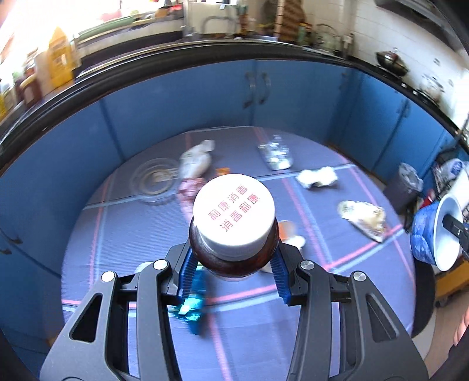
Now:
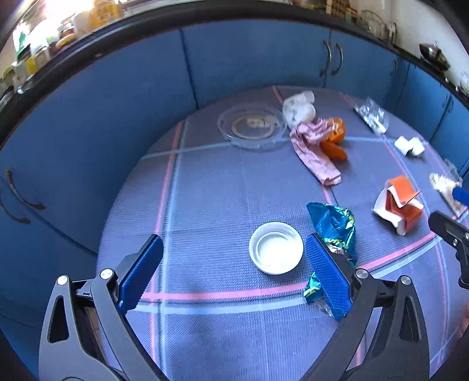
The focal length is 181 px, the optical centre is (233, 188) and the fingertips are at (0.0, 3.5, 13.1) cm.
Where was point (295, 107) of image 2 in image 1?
[190, 161]
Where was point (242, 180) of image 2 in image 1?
[142, 229]
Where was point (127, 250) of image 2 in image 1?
[76, 276]
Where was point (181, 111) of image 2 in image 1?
[110, 165]
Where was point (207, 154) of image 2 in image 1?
[122, 208]
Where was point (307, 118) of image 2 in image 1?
[196, 171]
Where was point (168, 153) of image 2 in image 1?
[99, 206]
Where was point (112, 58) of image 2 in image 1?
[54, 130]
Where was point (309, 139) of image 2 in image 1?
[187, 194]
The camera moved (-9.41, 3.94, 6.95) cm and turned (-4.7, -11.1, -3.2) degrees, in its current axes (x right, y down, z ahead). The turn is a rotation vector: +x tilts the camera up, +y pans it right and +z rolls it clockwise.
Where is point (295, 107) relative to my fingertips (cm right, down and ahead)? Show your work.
Same point in image 1: (190, 161)
Lens distortion: too large to triangulate
Estimated depth ~ 21.6 cm
Right of the camera ~ 8.4 cm
Down from the camera ~ -10.9 cm
Offset = (right, down, depth) - fingertips = (8.4, -10.9, 21.6) - (0.0, 3.5, 13.1) = (8.4, -14.4, 8.5) cm
Would closing now pinch that exact spot? no
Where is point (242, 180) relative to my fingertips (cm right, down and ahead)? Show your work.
Same point in image 1: (142, 229)
Lens distortion: too large to triangulate
Estimated depth ~ 18.0 cm
Right of the camera = (x - centre x) * depth / focal length = (242 - 233) * 18.0 / 181 = 0.9 cm
Down from the camera = (y - centre y) * depth / focal length = (180 - 188) * 18.0 / 181 = -0.8 cm
Offset = (right, down, depth) - fingertips = (0.9, -0.8, 18.0) - (0.0, 3.5, 13.1) = (0.9, -4.3, 4.9) cm
Would closing now pinch that exact spot? no
